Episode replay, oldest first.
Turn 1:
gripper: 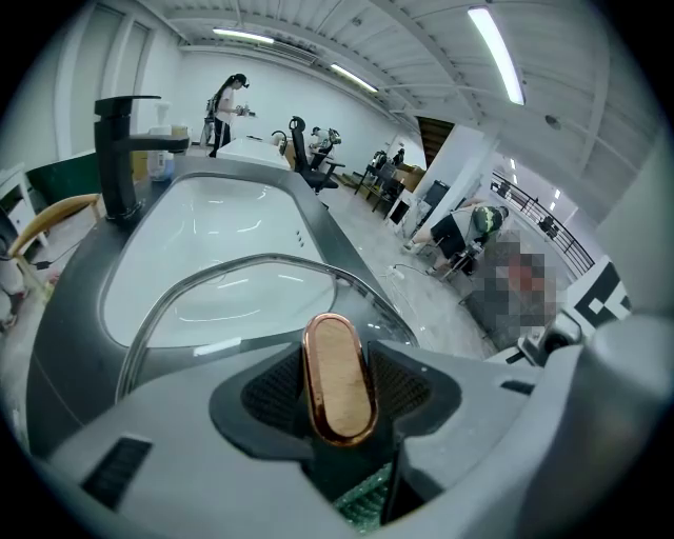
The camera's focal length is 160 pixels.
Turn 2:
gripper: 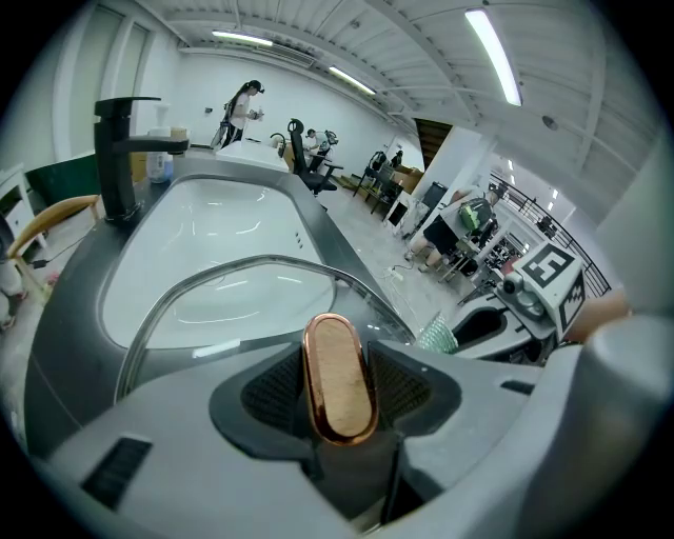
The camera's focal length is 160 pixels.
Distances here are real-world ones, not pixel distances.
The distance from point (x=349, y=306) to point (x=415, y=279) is 2.32m.
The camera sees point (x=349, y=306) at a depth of 0.21m.
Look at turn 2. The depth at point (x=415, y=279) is 2.20m.
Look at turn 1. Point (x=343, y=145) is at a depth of 3.85m.
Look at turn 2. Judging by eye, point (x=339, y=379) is 0.08m from the camera.
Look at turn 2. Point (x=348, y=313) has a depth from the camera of 0.20m.
